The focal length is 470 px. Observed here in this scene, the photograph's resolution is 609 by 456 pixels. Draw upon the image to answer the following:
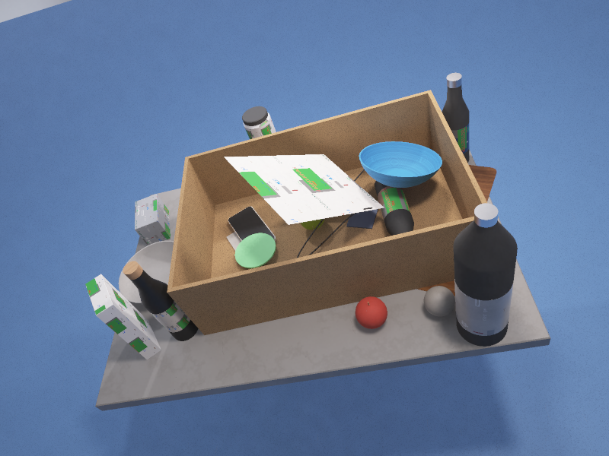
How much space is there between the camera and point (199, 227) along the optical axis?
110.0 cm

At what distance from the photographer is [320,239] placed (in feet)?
3.551

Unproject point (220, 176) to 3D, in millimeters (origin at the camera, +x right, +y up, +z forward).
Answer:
(-213, 130, 1186)

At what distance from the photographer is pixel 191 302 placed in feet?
2.962

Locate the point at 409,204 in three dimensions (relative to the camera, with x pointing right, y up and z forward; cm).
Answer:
(24.2, 5.5, 108.3)

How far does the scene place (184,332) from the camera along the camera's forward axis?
98.2 centimetres

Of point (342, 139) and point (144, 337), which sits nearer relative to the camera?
point (144, 337)

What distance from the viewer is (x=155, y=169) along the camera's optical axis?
2.571 metres

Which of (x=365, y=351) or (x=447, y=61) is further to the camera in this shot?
(x=447, y=61)

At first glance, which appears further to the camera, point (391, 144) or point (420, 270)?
point (391, 144)

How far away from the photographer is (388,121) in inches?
43.62

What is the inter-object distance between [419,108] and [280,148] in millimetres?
339

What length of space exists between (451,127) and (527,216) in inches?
35.29

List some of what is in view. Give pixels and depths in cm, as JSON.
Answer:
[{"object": "ball", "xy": [439, 301], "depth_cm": 84.9}, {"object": "coaster", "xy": [255, 250], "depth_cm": 109.3}, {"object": "phone", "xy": [249, 223], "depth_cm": 116.1}, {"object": "bottle", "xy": [457, 113], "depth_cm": 101.1}]

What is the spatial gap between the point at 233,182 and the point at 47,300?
4.654 ft

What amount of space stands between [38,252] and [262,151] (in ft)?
5.814

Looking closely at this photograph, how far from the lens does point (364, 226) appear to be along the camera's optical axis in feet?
3.513

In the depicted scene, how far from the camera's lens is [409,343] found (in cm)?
86.9
